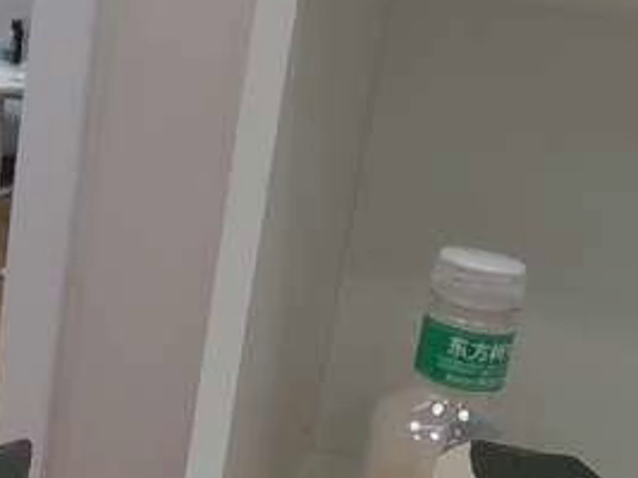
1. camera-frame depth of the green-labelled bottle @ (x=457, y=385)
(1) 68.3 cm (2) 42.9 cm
2
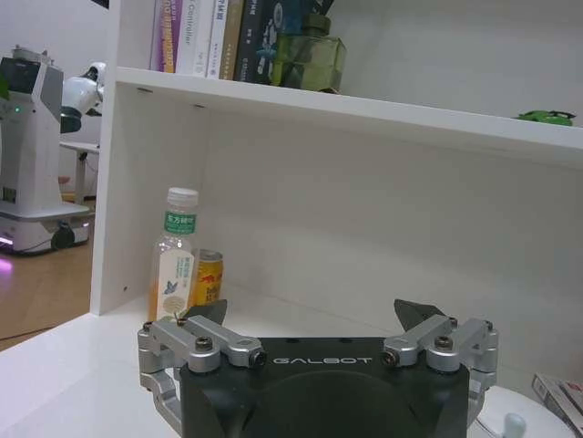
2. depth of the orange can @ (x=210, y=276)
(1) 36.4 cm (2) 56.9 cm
2
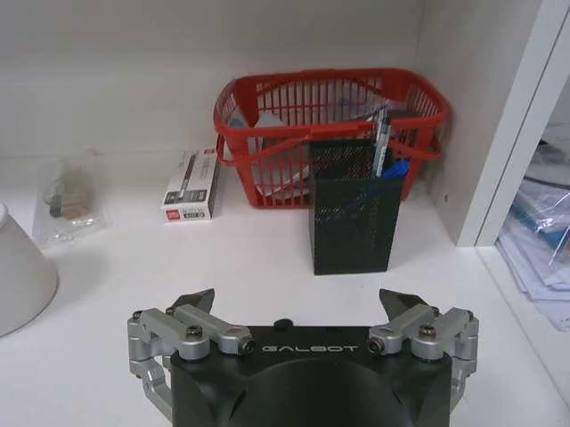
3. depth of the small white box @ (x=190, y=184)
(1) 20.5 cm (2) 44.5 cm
2
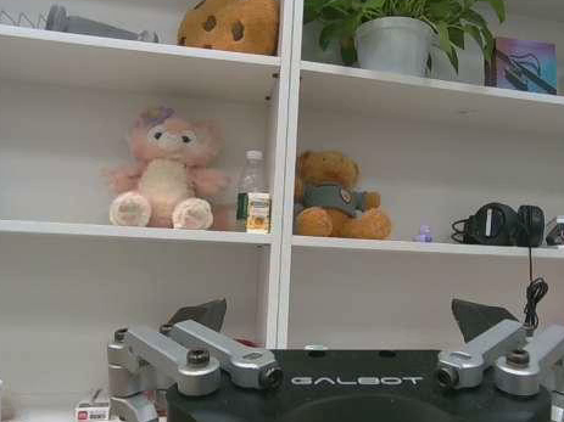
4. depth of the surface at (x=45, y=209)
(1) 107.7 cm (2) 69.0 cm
1
